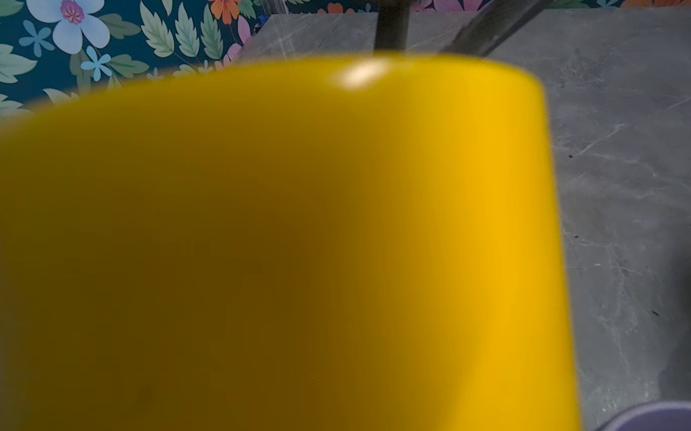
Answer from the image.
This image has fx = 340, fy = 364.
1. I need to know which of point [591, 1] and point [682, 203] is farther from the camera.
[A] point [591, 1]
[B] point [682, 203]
A
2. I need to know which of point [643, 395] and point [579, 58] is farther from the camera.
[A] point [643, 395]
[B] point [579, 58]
B
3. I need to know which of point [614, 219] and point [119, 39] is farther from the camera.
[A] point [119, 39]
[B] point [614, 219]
A
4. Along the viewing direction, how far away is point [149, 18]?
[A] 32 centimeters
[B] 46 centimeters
B
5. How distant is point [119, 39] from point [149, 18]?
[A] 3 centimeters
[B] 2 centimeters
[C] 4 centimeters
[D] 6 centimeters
D
